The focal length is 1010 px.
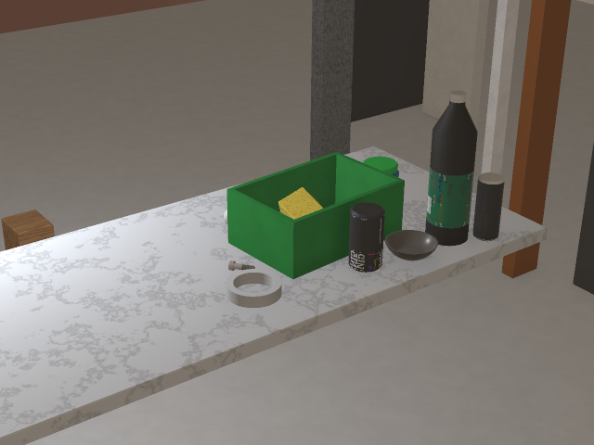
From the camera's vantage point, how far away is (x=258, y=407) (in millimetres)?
2789

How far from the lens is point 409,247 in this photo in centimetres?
203.2

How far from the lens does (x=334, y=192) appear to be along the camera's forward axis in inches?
86.82

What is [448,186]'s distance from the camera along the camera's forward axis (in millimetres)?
1993

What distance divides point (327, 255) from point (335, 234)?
4.5cm

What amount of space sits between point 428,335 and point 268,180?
1245 millimetres

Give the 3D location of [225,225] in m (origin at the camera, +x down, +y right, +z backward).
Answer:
(0.007, -0.149, -2.124)

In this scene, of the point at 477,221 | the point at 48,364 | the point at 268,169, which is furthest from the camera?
the point at 268,169

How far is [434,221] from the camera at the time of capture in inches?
80.28

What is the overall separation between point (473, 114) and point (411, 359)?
195.3 centimetres

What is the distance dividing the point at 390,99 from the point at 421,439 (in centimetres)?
251.5

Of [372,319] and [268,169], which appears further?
[268,169]

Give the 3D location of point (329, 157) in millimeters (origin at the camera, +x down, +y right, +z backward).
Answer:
(-140, 70, -2157)

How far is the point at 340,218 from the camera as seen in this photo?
195.2cm

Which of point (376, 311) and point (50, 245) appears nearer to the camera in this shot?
point (50, 245)

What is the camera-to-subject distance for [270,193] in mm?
2073

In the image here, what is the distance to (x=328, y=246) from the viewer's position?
195.6 centimetres
